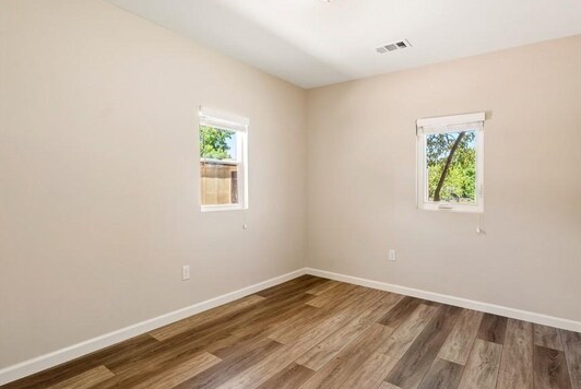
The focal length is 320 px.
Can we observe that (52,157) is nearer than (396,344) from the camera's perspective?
Yes

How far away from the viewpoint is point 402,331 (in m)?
2.73

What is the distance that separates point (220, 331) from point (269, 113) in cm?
248

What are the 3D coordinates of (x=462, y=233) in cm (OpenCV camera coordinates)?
(175, 40, 333)

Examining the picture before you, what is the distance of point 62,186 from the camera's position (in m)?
2.12

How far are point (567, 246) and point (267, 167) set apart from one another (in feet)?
9.69

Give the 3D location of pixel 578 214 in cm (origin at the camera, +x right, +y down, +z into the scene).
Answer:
(244, 18, 282)

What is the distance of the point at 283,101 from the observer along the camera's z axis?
4.09 meters

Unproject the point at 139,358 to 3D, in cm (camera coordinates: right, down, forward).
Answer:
(-107, 116, 219)

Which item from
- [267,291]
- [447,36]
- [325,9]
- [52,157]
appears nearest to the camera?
[52,157]

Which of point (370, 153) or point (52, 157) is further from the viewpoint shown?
point (370, 153)

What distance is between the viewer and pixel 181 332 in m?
2.61

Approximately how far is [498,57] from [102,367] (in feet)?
13.8

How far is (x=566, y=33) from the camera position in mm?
2823

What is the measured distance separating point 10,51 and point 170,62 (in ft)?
3.74

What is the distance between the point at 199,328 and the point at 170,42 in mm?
2502

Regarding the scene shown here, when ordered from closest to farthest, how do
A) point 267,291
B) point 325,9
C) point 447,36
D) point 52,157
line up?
point 52,157 → point 325,9 → point 447,36 → point 267,291

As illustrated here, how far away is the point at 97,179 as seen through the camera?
2.31 metres

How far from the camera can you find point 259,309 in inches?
124

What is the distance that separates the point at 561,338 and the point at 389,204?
1862mm

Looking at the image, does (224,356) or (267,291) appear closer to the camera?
(224,356)

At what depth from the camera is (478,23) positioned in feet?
8.82

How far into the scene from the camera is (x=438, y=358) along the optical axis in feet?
7.54
